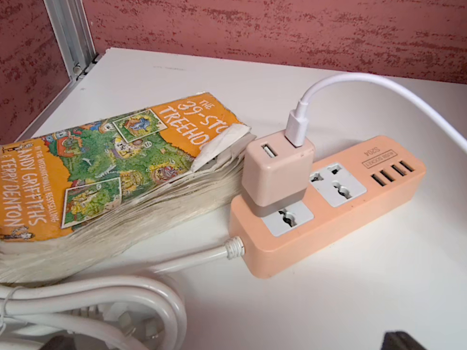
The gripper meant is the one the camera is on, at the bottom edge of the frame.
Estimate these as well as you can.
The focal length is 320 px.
Gripper fingertips — closer to the power strip or the charger block?
The charger block
